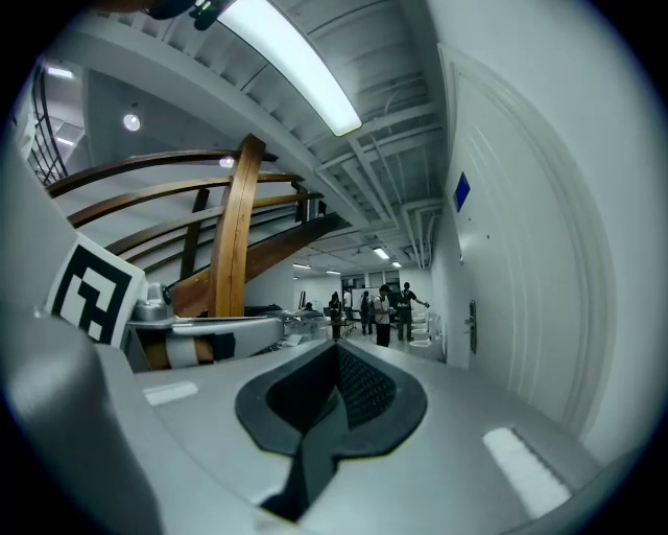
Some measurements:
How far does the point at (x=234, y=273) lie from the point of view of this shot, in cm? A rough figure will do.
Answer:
about 69 centimeters
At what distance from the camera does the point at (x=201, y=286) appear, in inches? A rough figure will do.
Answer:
about 26 inches
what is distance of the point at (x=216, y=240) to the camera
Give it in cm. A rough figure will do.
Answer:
about 69 centimeters
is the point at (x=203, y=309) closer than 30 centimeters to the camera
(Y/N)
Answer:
N
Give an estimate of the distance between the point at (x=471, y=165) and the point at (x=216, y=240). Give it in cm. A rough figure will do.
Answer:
about 128 centimeters
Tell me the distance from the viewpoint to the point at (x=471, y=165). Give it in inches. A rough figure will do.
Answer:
about 20 inches
